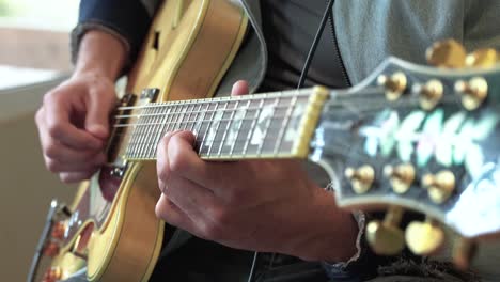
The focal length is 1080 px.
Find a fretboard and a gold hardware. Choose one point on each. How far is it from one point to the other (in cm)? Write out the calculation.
Fretboard: pixel (232, 124), depth ≈ 83.9 cm
Gold hardware: pixel (387, 233), depth ≈ 70.7 cm
Offset across the image ≈ 12.7 cm
Depth offset = 83.9 - 70.7 = 13.2 cm
Total distance = √(offset across the image² + depth offset²) = √(12.7² + 13.2²) = 18.3 cm
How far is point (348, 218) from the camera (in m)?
0.93
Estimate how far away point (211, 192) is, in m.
0.90
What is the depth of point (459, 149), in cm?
68.8
